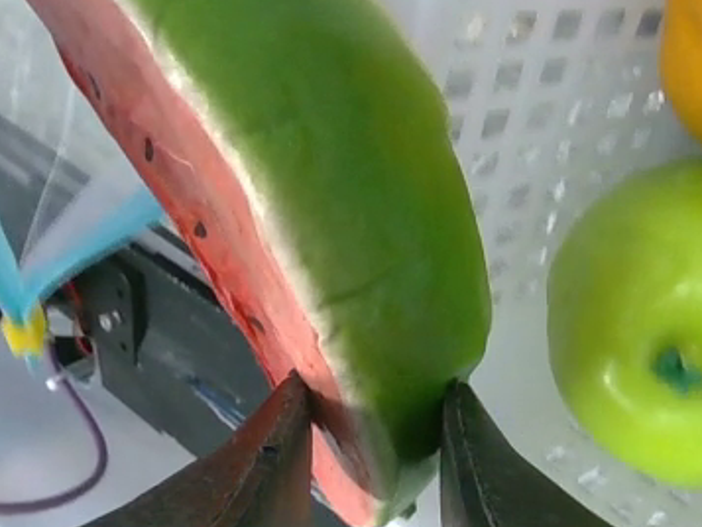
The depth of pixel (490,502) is 8.4 cm.
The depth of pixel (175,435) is 48.7 cm.
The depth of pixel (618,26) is 15.4 cm.
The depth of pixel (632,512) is 26.5 cm.
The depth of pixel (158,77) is 11.7 cm.
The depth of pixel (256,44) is 11.5 cm.
